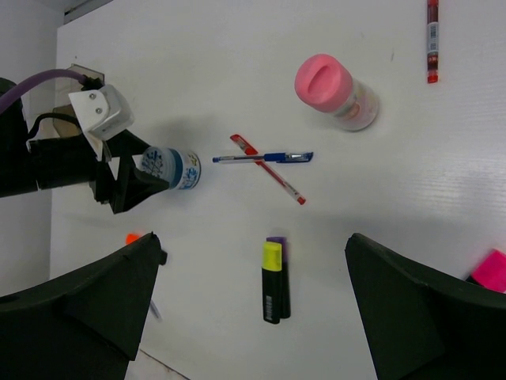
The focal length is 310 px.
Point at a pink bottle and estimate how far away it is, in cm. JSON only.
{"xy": [326, 86], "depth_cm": 24.7}
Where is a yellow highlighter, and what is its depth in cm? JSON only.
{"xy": [271, 267], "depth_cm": 38.5}
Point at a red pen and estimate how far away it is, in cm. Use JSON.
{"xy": [432, 20], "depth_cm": 30.6}
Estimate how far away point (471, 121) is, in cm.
29.4
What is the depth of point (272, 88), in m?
0.421
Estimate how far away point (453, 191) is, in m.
0.302
